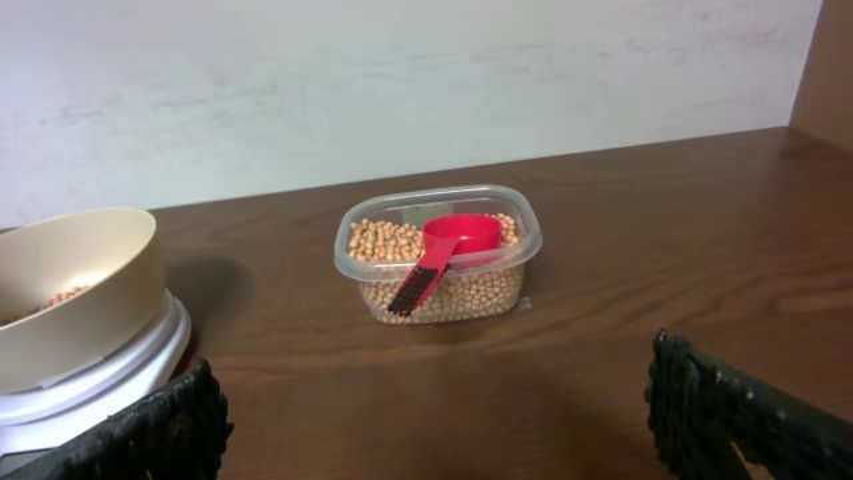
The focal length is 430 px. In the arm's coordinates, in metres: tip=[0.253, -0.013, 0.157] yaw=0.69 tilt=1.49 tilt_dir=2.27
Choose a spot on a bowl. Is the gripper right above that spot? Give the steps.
Bowl: at (93, 248)
Where the gripper would land: below the image
Offset right in the image ≈ -0.302 m
Offset up in the image ≈ 0.257 m
Image right, in the arm's axes = (cos(yaw), sin(yaw)) = (cos(0.69), sin(0.69)) = (0.771, 0.637)
Image up, in the arm's axes = (-sin(yaw), cos(yaw)) = (-0.637, 0.771)
Move = offset right · image right + offset up · image up = -0.302 · (0.771, 0.637) + 0.257 · (-0.637, 0.771) = (-0.397, 0.006) m
New position = tip + move = (0.253, -0.013) + (-0.397, 0.006) = (-0.144, -0.007) m
Distance to move = √((-0.397)² + 0.006²) = 0.397 m
Lined up (within 0.02 m)? 0.397 ≥ 0.02, so no
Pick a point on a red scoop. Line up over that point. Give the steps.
Red scoop: at (457, 227)
Where the gripper would land: below the image
Offset right in the image ≈ 0.018 m
Offset up in the image ≈ 0.267 m
Image right, in the arm's axes = (cos(yaw), sin(yaw)) = (cos(0.69), sin(0.69)) = (0.771, 0.637)
Image up, in the arm's axes = (-sin(yaw), cos(yaw)) = (-0.637, 0.771)
Move = offset right · image right + offset up · image up = 0.018 · (0.771, 0.637) + 0.267 · (-0.637, 0.771) = (-0.156, 0.217) m
New position = tip + move = (0.253, -0.013) + (-0.156, 0.217) = (0.097, 0.204) m
Distance to move = √((-0.156)² + 0.217²) = 0.267 m
Lined up before moving (within 0.02 m)? 0.267 ≥ 0.02, so no
